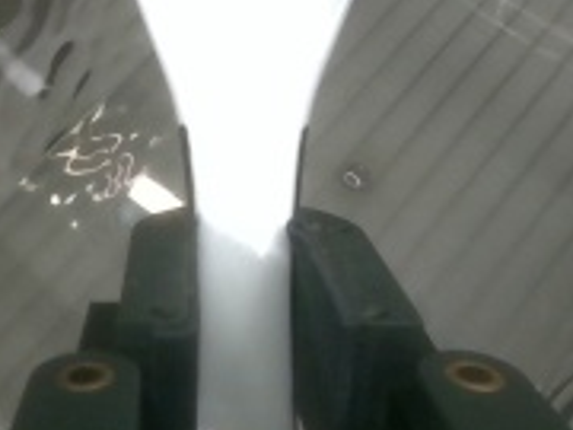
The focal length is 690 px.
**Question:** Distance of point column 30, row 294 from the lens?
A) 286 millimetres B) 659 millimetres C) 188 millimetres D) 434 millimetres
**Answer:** C) 188 millimetres

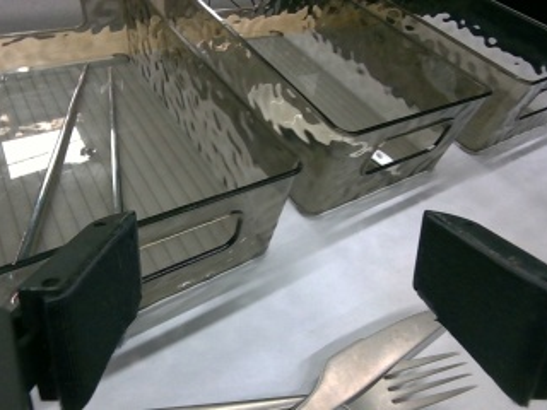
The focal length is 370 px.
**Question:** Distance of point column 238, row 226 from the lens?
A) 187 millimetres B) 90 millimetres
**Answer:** A) 187 millimetres

